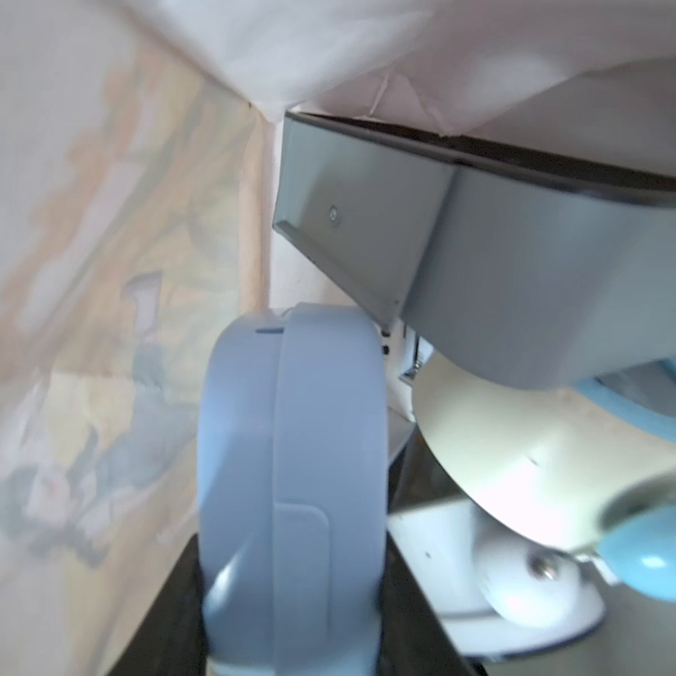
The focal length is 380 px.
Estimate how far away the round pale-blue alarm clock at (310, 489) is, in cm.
7.2
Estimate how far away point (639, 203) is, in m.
0.069
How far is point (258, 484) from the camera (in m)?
0.070
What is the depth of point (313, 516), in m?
0.069
